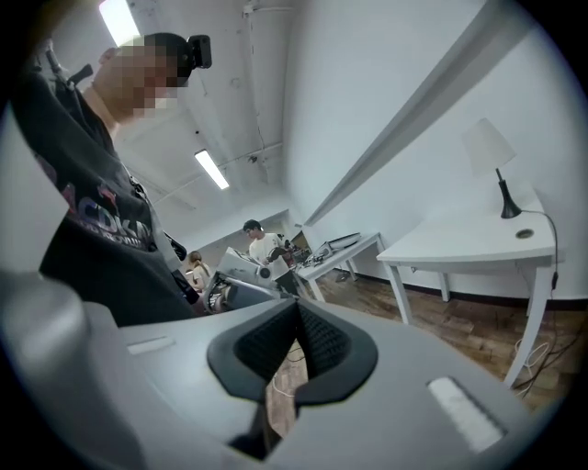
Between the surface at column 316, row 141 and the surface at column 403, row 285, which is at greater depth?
the surface at column 316, row 141
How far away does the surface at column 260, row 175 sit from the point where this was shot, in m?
~3.74m
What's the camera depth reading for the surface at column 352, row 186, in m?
~1.58m
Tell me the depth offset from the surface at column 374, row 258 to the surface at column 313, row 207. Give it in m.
~0.98m
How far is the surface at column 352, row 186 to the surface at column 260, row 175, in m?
~2.94m
